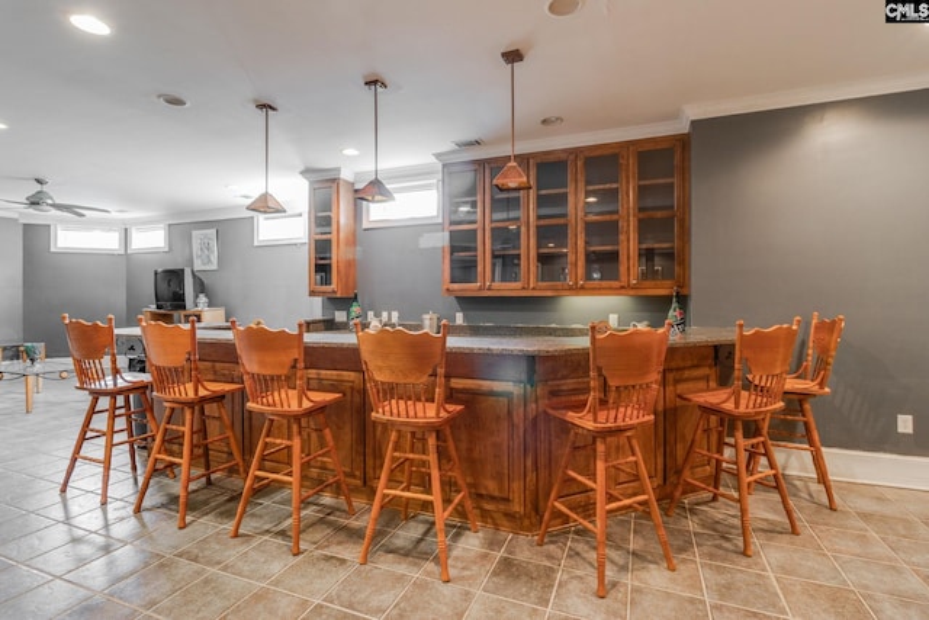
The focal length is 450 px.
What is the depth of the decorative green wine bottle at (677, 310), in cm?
312.3
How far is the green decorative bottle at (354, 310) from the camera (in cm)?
489.5
